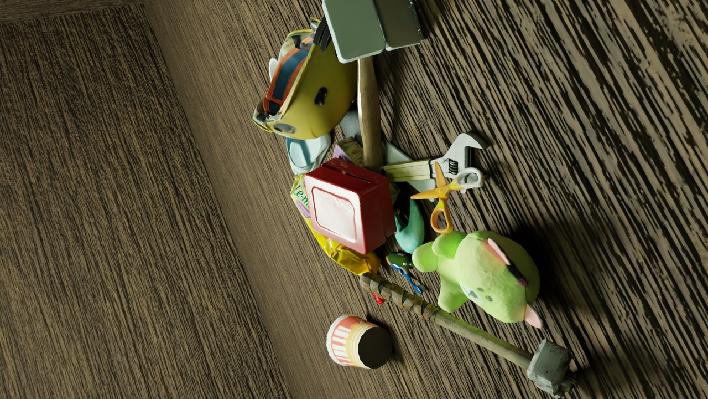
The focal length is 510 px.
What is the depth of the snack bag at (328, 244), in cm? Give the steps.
Opposite edges: (293, 180), (376, 273)
Actual size: about 26.4 cm
Size in the image = sqrt((376 - 293)^2 + (273 - 180)^2) = 125 px
Distance from the camera = focal length * actual size / size in the image = 510 * 26.4 / 125 = 107.7 cm
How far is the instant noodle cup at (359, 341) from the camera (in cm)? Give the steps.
Opposite edges: (326, 342), (392, 342)
Actual size: about 15.7 cm
Size in the image = 392 - 326 = 66 px
Distance from the camera = focal length * actual size / size in the image = 510 * 15.7 / 66 = 121.3 cm
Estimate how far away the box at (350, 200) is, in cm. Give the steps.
Opposite edges: (350, 162), (350, 248)
Actual size: about 15.4 cm
Size in the image = 248 - 162 = 86 px
Distance from the camera = focal length * actual size / size in the image = 510 * 15.4 / 86 = 91.3 cm
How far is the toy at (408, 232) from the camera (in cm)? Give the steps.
Opposite edges: (410, 199), (410, 254)
Actual size: about 9.6 cm
Size in the image = 254 - 199 = 55 px
Distance from the camera = focal length * actual size / size in the image = 510 * 9.6 / 55 = 89.0 cm
